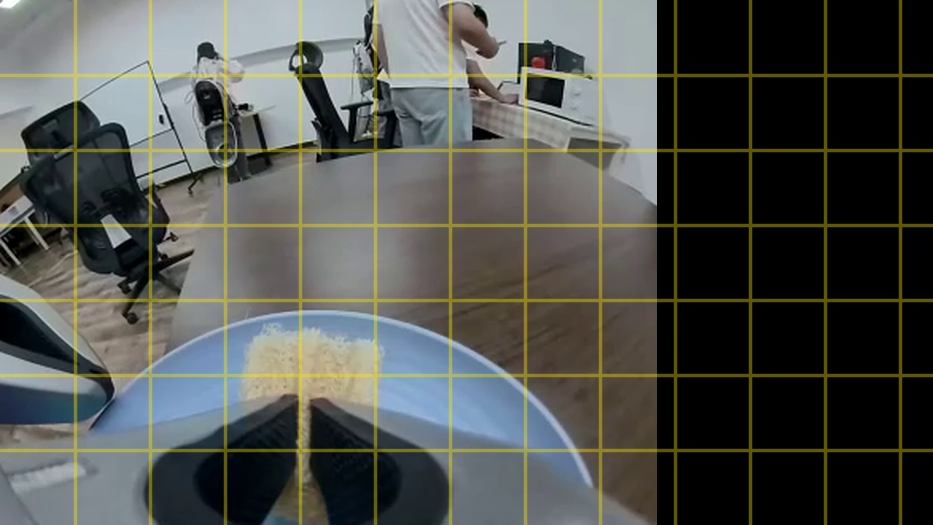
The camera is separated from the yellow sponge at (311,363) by 4.7 inches.
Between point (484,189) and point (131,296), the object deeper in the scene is point (131,296).
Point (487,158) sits 15.8 inches from the camera.
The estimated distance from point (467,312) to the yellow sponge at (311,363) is 4.8 inches.
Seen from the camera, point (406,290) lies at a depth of 7.4 inches.
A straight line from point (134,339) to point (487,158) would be 67.7 inches long.
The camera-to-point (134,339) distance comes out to 43.4 inches.
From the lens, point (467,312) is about 6.5 inches away.
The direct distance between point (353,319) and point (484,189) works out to 11.8 inches.
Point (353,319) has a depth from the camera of 5.0 inches.
